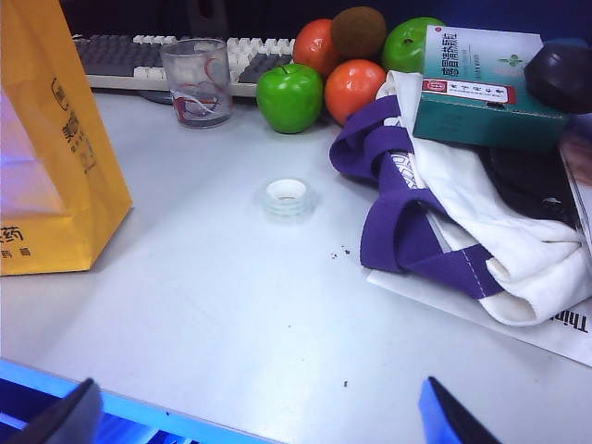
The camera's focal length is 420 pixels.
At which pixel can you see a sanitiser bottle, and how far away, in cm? No sanitiser bottle in view, so I can't say.
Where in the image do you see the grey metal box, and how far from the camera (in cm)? I don't see a grey metal box.
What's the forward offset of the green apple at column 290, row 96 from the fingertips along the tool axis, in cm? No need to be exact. 41 cm
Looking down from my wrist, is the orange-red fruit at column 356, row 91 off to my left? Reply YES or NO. NO
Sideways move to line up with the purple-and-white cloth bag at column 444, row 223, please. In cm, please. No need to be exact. 10 cm to the right
